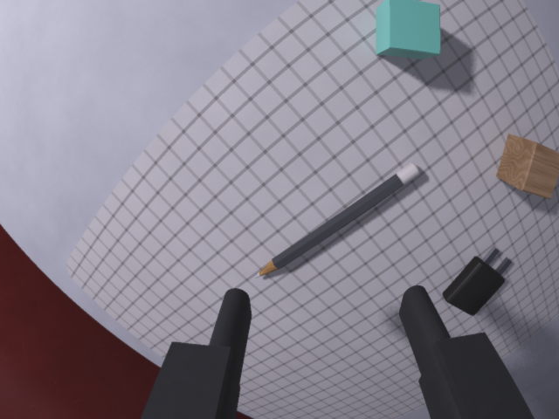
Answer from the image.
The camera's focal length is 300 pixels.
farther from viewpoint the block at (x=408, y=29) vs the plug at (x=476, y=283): plug
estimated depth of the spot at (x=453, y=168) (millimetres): 181
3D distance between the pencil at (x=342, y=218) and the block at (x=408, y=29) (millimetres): 121
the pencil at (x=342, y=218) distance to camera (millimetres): 190
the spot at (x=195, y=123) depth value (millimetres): 183
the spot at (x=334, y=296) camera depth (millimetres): 225
